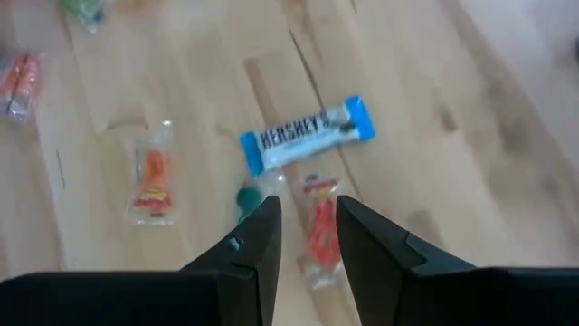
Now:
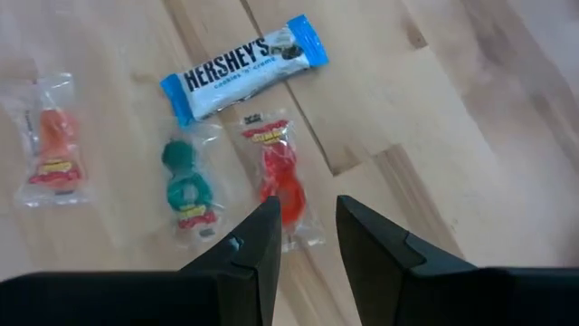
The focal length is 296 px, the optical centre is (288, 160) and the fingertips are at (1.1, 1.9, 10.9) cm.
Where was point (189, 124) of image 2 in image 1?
[260, 175]
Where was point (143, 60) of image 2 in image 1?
[226, 117]
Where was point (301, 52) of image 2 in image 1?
[354, 128]
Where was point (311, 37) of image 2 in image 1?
[363, 115]
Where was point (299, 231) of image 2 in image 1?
[338, 272]
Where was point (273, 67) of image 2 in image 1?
[331, 137]
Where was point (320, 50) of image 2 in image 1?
[369, 126]
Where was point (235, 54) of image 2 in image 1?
[302, 123]
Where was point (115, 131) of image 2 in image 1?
[200, 172]
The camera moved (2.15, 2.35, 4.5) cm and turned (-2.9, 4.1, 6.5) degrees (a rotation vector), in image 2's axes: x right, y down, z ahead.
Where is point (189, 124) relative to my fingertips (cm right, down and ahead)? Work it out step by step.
Match in image 1: (260, 175)
Lens distortion: small
Without the rotation = (260, 175) rotated by (2.9, -4.1, -6.5) degrees = (240, 164)
Parallax in x = 240 − 189 = 51 px
Pixels from centre = 240 − 288 = -48 px
Depth = (focal length × move right − pixels from centre × move ahead) / parallax = (296 × 2.15 − (-48) × 4.5) / 51 = (636.4 − (-216)) / 51 = 852.4 / 51 = 16.7 cm
Right of the camera = (x − centre x) × depth / focal length = (189 − 288) × 16.7 / 296 = -5.6 cm
Down from the camera = (y − centre y) × depth / focal length = (124 − 160) × 16.7 / 296 = -2.0 cm
From the fingertips = (right, down, depth) − fingertips = (-5.6, -2.0, 16.7) − (1.1, 1.9, 10.9) = (-6.7, -3.9, 5.8) cm
Between the fingers? no
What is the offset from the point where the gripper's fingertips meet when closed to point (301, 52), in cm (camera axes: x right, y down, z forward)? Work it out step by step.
Match in image 1: (354, 128)
Lens distortion: small
Without the rotation = (354, 128) rotated by (2.9, -4.1, -6.5) degrees = (328, 107)
Parallax in y = 107 − 52 = 55 px
Pixels from centre = 107 − 160 = -53 px
Depth = (focal length × move down − pixels from centre × move ahead) / parallax = (296 × 2.35 − (-53) × 4.5) / 55 = (695.6 − (-238.5)) / 55 = 934.1 / 55 = 17.0 cm
Right of the camera = (x − centre x) × depth / focal length = (301 − 288) × 17.0 / 296 = 0.7 cm
Down from the camera = (y − centre y) × depth / focal length = (52 − 160) × 17.0 / 296 = -6.2 cm
From the fingertips = (right, down, depth) − fingertips = (0.7, -6.2, 17.0) − (1.1, 1.9, 10.9) = (-0.4, -8.1, 6.1) cm
Between the fingers? no
